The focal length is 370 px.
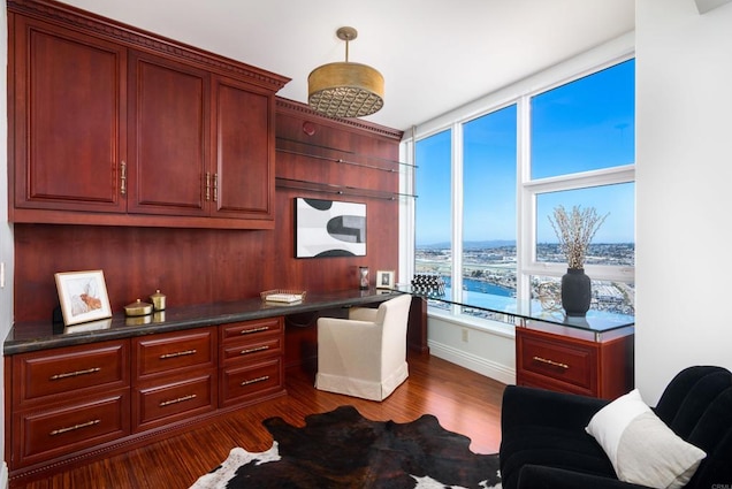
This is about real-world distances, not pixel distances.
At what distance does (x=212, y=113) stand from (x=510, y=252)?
9.10 feet

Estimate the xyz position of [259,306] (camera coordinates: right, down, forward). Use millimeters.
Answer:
(-841, 491, 2905)

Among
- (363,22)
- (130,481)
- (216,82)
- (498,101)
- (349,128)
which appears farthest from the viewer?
(349,128)

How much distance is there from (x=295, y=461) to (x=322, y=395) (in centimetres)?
92

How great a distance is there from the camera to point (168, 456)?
216 centimetres

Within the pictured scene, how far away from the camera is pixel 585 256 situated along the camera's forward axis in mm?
2599

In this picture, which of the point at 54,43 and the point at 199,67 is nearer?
the point at 54,43

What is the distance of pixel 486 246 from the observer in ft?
12.0

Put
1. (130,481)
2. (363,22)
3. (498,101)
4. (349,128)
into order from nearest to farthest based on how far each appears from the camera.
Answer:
(130,481), (363,22), (498,101), (349,128)

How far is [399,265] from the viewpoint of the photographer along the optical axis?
14.9 ft

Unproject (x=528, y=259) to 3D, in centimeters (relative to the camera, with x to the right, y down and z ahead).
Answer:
(143, 13, 322)

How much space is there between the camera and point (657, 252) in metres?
1.82

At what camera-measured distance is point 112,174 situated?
232 cm

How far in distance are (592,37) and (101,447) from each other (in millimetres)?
4010

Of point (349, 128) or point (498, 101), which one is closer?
point (498, 101)

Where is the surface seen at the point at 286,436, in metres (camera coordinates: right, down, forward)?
(-0.51, 1.22, 2.34)

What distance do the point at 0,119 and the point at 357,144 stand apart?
2.93 m

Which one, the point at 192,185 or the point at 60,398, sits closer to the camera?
the point at 60,398

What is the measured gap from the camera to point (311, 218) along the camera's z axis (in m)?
3.72

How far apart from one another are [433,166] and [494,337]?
6.63 ft

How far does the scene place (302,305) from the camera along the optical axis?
117 inches

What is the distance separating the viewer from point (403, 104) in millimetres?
3655

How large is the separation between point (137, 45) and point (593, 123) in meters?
3.26
